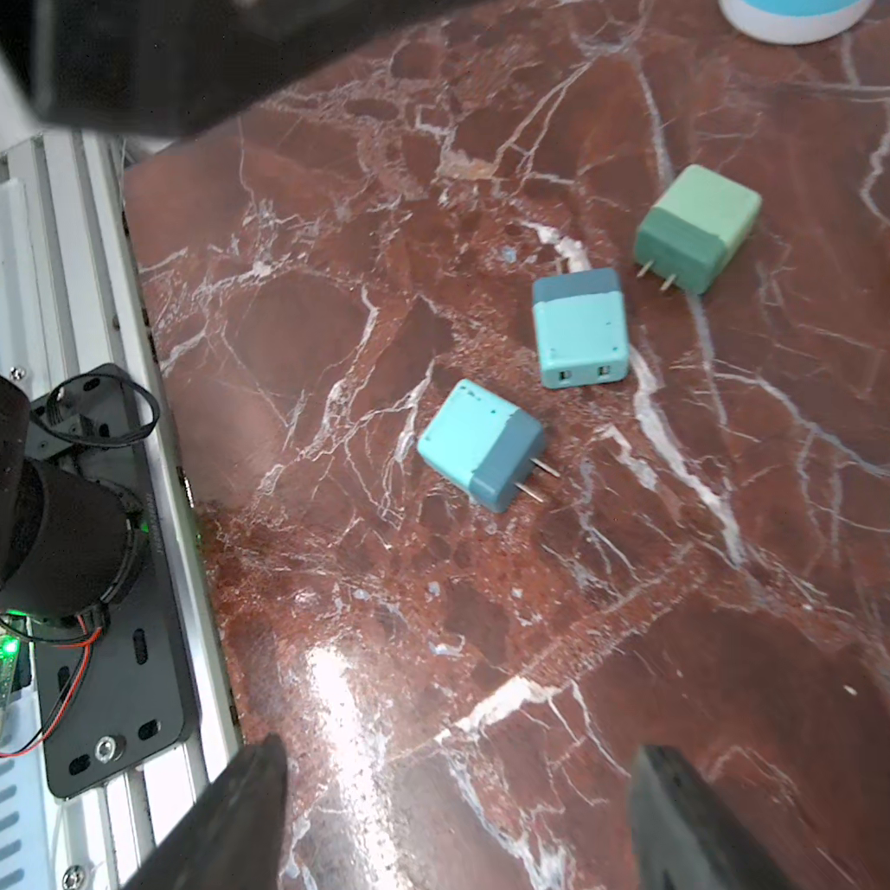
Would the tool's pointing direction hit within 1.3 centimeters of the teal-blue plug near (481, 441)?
No
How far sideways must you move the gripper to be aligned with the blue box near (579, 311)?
Right by 5.6 centimeters
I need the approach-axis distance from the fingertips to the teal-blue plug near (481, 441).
~16.7 centimeters
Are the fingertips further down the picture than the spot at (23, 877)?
No
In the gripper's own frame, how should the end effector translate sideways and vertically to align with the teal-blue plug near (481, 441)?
Right by 1.1 centimeters; down by 2.9 centimeters
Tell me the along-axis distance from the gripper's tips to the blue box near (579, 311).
~20.3 centimeters
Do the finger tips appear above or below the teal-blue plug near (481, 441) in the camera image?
Below
